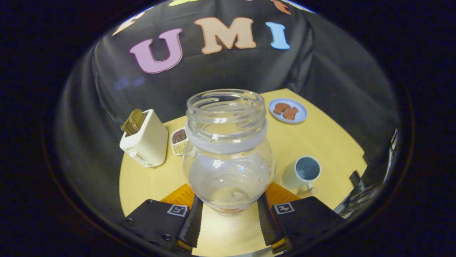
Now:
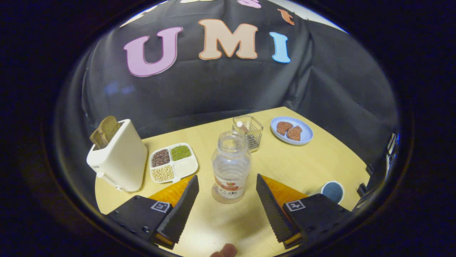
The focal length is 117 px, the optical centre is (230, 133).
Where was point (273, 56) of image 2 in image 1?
[272, 44]
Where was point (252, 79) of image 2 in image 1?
[253, 66]
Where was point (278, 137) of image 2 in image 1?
[274, 117]
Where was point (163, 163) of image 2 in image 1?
[181, 140]
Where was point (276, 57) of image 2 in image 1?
[275, 45]
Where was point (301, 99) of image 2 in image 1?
[304, 82]
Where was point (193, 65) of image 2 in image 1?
[198, 59]
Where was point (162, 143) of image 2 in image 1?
[179, 124]
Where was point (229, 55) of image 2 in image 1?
[229, 47]
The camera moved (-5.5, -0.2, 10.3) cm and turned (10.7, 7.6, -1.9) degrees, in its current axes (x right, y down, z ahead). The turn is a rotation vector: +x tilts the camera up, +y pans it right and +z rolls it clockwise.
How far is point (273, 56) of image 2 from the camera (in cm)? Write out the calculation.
Match in image 1: (272, 44)
Lens distortion: too large to triangulate
Depth ≈ 55.0 cm
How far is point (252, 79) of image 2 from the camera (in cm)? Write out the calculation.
Match in image 1: (253, 66)
Lens distortion: too large to triangulate
Depth ≈ 60.3 cm
